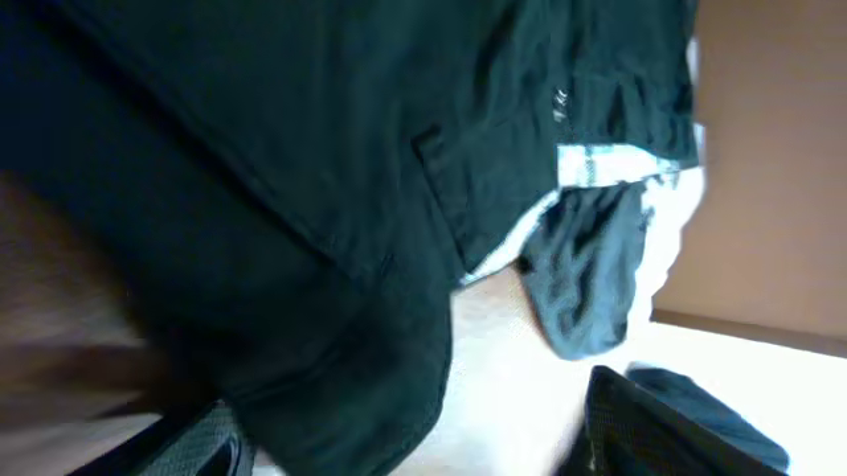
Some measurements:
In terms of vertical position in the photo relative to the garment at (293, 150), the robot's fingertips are further down.
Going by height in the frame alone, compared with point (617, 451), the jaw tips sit higher.
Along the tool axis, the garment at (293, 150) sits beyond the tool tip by 31 mm.
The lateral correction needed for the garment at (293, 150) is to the left.
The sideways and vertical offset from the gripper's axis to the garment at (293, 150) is 31 mm left and 46 mm up.
